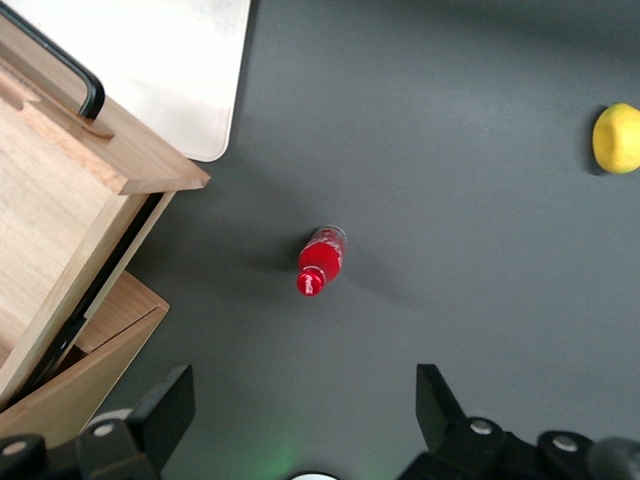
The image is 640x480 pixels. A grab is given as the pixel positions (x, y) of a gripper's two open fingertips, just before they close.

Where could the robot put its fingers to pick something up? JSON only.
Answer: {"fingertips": [[292, 267], [333, 284]]}

